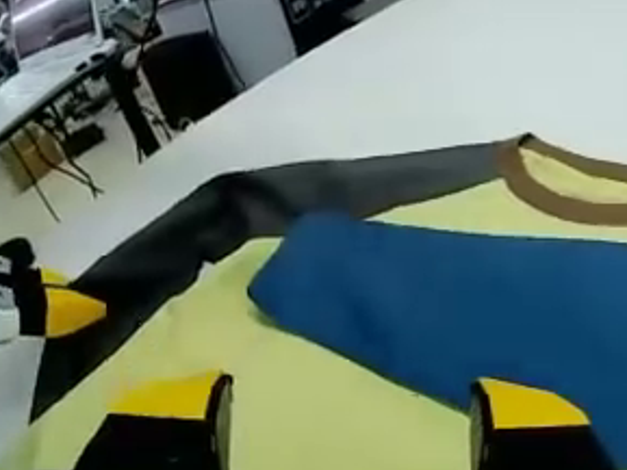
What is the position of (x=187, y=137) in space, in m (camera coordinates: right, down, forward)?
(-0.150, -0.112, 0.520)

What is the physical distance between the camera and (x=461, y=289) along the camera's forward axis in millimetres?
225

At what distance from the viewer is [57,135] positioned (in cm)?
345.5

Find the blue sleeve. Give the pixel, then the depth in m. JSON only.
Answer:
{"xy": [576, 325], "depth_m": 0.184}

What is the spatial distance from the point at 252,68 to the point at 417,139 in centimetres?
209.9

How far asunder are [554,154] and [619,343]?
156 millimetres

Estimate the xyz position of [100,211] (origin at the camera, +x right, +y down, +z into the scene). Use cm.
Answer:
(-22.0, -1.9, 43.9)

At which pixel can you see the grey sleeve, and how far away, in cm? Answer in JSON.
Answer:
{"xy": [250, 217], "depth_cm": 30.6}

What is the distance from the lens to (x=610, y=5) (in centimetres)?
48.1

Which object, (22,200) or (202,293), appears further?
(22,200)

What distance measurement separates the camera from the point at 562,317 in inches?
7.49

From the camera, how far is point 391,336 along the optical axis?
0.216 metres

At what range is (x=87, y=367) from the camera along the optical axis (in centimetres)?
26.7

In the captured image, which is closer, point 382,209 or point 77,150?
point 382,209

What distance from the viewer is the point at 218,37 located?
226.5 cm

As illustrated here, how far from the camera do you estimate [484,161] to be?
0.301m

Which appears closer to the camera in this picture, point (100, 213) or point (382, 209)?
point (382, 209)

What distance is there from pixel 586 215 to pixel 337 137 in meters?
0.232

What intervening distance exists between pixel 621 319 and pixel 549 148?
151mm
